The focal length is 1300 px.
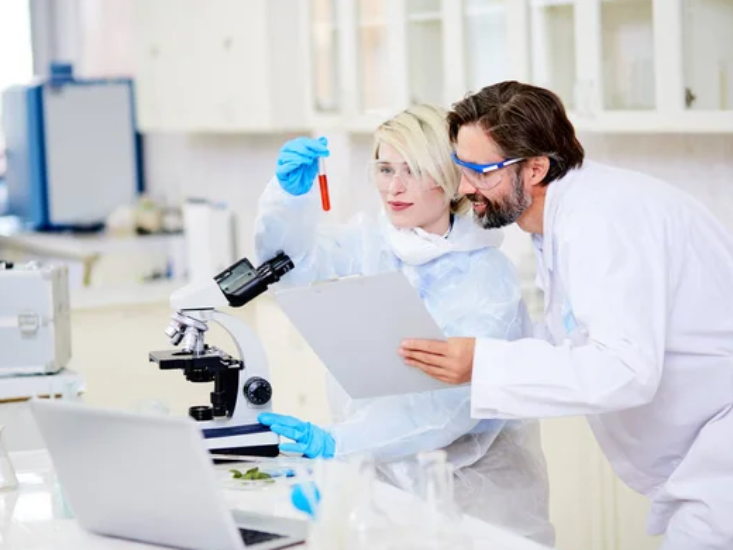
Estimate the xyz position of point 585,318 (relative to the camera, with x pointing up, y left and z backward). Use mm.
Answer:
(-70, -355, -2107)

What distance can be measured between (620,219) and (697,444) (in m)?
0.43

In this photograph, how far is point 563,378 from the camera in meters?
2.12

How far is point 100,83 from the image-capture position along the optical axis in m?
6.47

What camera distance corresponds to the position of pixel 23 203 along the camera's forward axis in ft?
22.1

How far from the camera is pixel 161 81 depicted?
221 inches

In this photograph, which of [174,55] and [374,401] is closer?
[374,401]

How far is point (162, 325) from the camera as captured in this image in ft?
15.4

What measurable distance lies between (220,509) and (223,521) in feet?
0.07

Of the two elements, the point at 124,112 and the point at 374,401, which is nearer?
the point at 374,401

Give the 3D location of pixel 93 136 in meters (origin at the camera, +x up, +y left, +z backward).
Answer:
(0.70, 1.37, -6.52)

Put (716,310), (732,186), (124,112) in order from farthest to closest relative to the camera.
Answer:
(124,112)
(732,186)
(716,310)

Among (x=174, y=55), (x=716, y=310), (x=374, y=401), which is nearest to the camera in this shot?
(x=716, y=310)

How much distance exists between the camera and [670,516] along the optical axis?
2.34 m

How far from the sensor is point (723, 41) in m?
2.90

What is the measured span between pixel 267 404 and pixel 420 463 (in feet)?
2.41

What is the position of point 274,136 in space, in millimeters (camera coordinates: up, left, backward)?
(603, 401, -5642)

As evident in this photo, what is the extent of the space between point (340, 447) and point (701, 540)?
2.33 feet

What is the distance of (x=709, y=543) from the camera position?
2201 mm

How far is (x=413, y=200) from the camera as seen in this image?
2.73 metres

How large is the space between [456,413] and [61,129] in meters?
4.23

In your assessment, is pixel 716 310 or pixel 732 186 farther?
pixel 732 186

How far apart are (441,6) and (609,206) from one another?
1.80m
